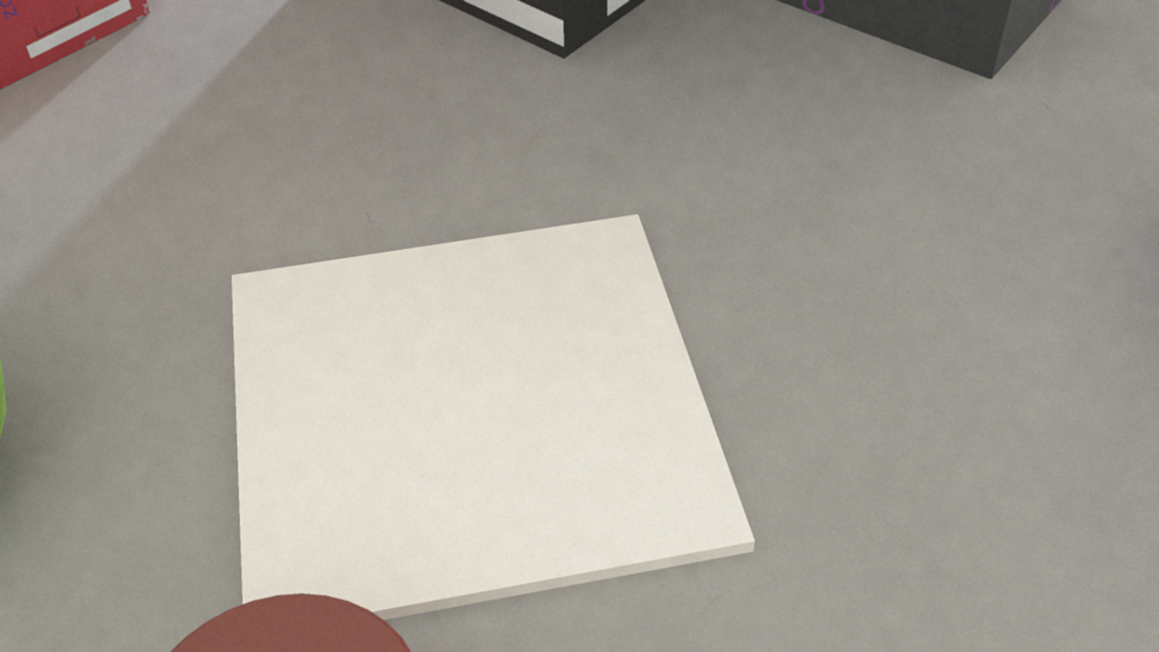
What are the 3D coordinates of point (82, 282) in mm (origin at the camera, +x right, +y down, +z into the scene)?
(-128, -11, 343)

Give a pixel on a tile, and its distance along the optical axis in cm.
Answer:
(472, 423), 30.3 cm

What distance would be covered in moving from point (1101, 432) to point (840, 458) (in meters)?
0.06

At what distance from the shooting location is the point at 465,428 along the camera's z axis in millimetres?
302

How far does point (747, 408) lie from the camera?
0.31m

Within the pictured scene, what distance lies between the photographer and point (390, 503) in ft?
0.94

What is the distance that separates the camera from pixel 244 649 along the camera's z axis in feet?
0.73

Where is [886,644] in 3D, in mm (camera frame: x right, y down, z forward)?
(62, 64, 267)

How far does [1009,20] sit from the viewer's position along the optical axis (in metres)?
0.38

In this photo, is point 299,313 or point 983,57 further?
point 983,57

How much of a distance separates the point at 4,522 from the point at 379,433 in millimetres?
83

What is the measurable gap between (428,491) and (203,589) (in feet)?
0.17

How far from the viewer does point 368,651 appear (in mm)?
221

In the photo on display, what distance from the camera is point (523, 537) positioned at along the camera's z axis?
0.28 metres

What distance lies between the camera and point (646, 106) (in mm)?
391

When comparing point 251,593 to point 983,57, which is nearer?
point 251,593

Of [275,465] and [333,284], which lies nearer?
[275,465]

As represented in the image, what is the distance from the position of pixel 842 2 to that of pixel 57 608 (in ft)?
0.93
